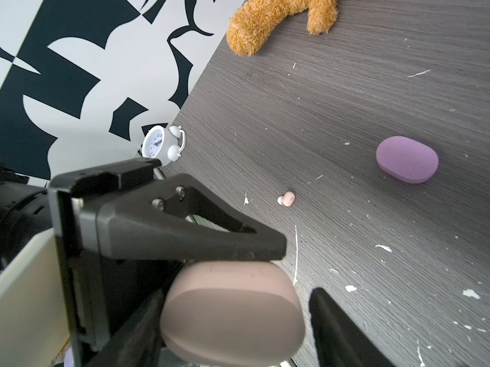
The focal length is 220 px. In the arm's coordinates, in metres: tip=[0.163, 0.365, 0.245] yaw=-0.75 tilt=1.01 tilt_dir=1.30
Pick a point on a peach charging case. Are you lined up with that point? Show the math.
Peach charging case: at (231, 311)
Going straight down, the gripper lands at: (237, 298)
Offset right in the image ~ 0.006 m, ignoring height (the point only appears left of the landing spot because of the viewpoint)
Offset up in the image ~ -0.002 m
Image right, in the arm's axes = (cos(yaw), sin(yaw)) = (cos(-0.75), sin(-0.75)) = (0.732, -0.682)
Image up, in the arm's axes = (-sin(yaw), cos(yaw)) = (0.682, 0.732)
Move = offset right * image right + offset up * image up = 0.006 * (0.732, -0.682) + (-0.002) * (0.682, 0.732) = (0.003, -0.006) m
Target = tip + move = (0.163, 0.365) + (0.003, -0.006) = (0.166, 0.359) m
Distance to move = sqrt(0.003**2 + (-0.006)**2) = 0.007 m
Lined up (within 0.02 m)? 0.007 < 0.02, so yes
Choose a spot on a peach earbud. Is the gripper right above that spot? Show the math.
Peach earbud: at (287, 199)
Going straight down, the gripper lands at: (237, 298)
Offset right in the image ~ -0.063 m, ignoring height (the point only appears right of the landing spot because of the viewpoint)
Offset up in the image ~ 0.101 m
Image right, in the arm's axes = (cos(yaw), sin(yaw)) = (cos(-0.75), sin(-0.75)) = (0.732, -0.682)
Image up, in the arm's axes = (-sin(yaw), cos(yaw)) = (0.682, 0.732)
Move = offset right * image right + offset up * image up = -0.063 * (0.732, -0.682) + 0.101 * (0.682, 0.732) = (0.023, 0.117) m
Target = tip + move = (0.163, 0.365) + (0.023, 0.117) = (0.186, 0.482) m
Distance to move = sqrt(0.023**2 + 0.117**2) = 0.119 m
Lined up (within 0.02 m)? 0.119 >= 0.02, so no
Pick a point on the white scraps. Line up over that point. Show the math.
White scraps: at (383, 247)
Going straight down, the gripper lands at: (237, 298)
Offset right in the image ~ 0.046 m
Offset up in the image ~ 0.032 m
Image right, in the arm's axes = (cos(yaw), sin(yaw)) = (cos(-0.75), sin(-0.75)) = (0.732, -0.682)
Image up, in the arm's axes = (-sin(yaw), cos(yaw)) = (0.682, 0.732)
Move = offset right * image right + offset up * image up = 0.046 * (0.732, -0.682) + 0.032 * (0.682, 0.732) = (0.055, -0.008) m
Target = tip + move = (0.163, 0.365) + (0.055, -0.008) = (0.218, 0.357) m
Distance to move = sqrt(0.055**2 + (-0.008)**2) = 0.056 m
Lined up before moving (within 0.02 m)? 0.056 >= 0.02, so no
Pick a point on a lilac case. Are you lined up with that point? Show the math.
Lilac case: at (407, 159)
Going straight down, the gripper lands at: (237, 298)
Offset right in the image ~ 0.088 m
Offset up in the image ~ 0.117 m
Image right, in the arm's axes = (cos(yaw), sin(yaw)) = (cos(-0.75), sin(-0.75)) = (0.732, -0.682)
Image up, in the arm's axes = (-sin(yaw), cos(yaw)) = (0.682, 0.732)
Move = offset right * image right + offset up * image up = 0.088 * (0.732, -0.682) + 0.117 * (0.682, 0.732) = (0.144, 0.026) m
Target = tip + move = (0.163, 0.365) + (0.144, 0.026) = (0.307, 0.391) m
Distance to move = sqrt(0.144**2 + 0.026**2) = 0.146 m
Lined up (within 0.02 m)? 0.146 >= 0.02, so no
